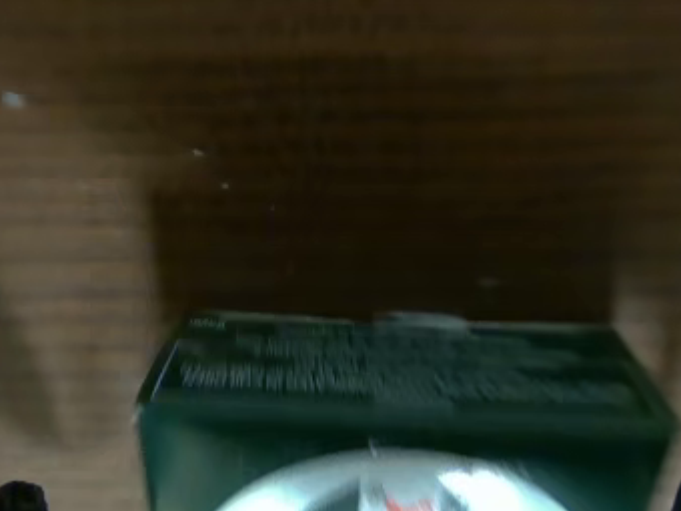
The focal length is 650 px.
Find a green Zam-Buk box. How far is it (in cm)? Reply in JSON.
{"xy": [403, 461], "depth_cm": 7.3}
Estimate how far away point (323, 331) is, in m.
0.09
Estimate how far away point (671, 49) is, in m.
0.08
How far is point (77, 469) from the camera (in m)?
0.11
